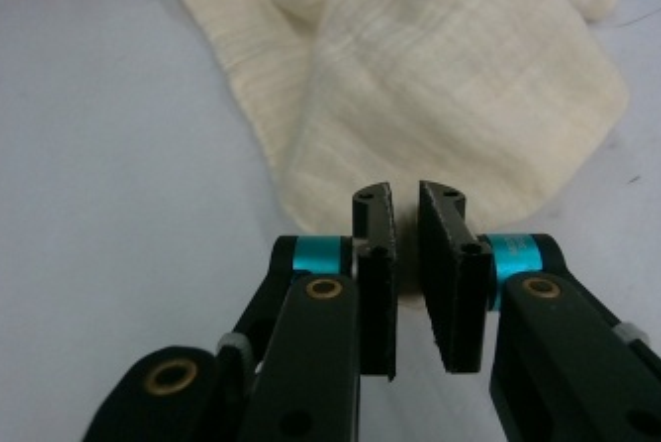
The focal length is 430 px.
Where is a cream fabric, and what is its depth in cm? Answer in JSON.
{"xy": [416, 72], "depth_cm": 15.2}
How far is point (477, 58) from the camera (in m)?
0.152
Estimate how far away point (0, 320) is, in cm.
13.3
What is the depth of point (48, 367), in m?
0.125
